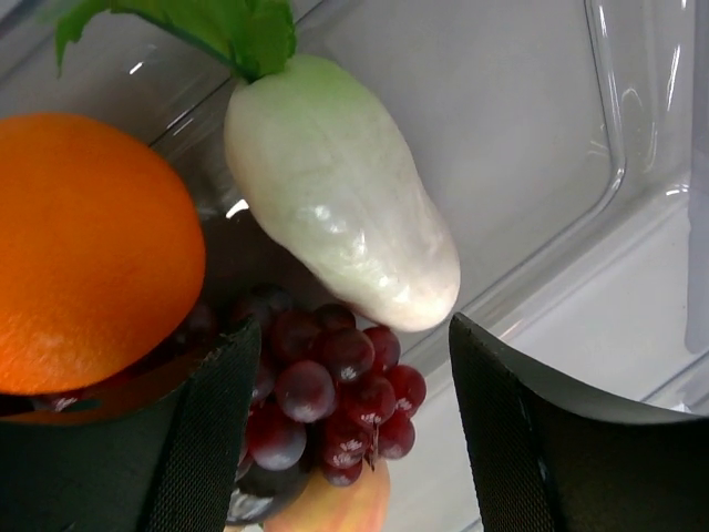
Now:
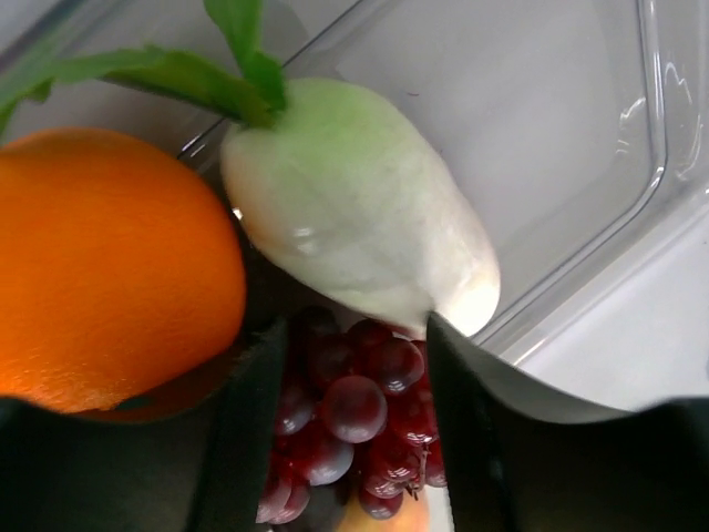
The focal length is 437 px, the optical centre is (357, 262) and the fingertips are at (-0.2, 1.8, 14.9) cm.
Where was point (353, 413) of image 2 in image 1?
[305, 397]
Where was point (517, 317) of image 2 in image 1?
[494, 299]
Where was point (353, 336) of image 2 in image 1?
[318, 316]
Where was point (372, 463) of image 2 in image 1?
[328, 437]
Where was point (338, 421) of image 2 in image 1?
[291, 404]
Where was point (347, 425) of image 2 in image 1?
[300, 407]
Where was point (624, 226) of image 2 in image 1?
[589, 223]
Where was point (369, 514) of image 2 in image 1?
[330, 482]
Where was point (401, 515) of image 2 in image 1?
[360, 486]
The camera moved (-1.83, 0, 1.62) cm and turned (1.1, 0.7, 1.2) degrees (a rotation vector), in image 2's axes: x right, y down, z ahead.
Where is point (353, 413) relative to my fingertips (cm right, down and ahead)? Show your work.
In image 1: (305, 397)
Lens distortion: small
With the camera's turn undone = (305, 397) rotated by (-1.1, -0.7, -1.2) degrees = (302, 408)
Parallax in x = 302 - 353 = -51 px
Pixels from centre = 302 - 357 = -55 px
Depth = (focal length * move right - pixels from centre * move ahead) / parallax = (437 * (-1.83) - (-55) * 1.62) / (-51) = (-799.71 - (-89.1)) / (-51) = -710.61 / (-51) = 13.9 cm
Right of the camera = (x - centre x) * depth / focal length = (353 - 357) * 13.9 / 437 = -0.1 cm
Down from the camera = (y - centre y) * depth / focal length = (413 - 262) * 13.9 / 437 = 4.8 cm
Offset = (right, down, depth) - fingertips = (-0.1, 4.8, 13.9) - (-0.2, 1.8, 14.9) = (0.1, 3.0, -1.0) cm
Is that point where the fingertips would close? maybe
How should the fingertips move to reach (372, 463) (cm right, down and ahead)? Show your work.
In image 1: (328, 437)
Lens distortion: small
With the camera's turn undone = (328, 437) rotated by (-1.1, -0.7, -1.2) degrees = (326, 448)
Parallax in x = 326 - 372 = -46 px
Pixels from centre = 326 - 357 = -31 px
Depth = (focal length * move right - pixels from centre * move ahead) / parallax = (437 * (-1.83) - (-31) * 1.62) / (-46) = (-799.71 - (-50.22)) / (-46) = -749.49 / (-46) = 16.3 cm
Right of the camera = (x - centre x) * depth / focal length = (372 - 357) * 16.3 / 437 = 0.6 cm
Down from the camera = (y - centre y) * depth / focal length = (463 - 262) * 16.3 / 437 = 7.5 cm
Offset = (right, down, depth) - fingertips = (0.6, 7.5, 16.3) - (-0.2, 1.8, 14.9) = (0.8, 5.7, 1.4) cm
Is that point where the fingertips would close? no
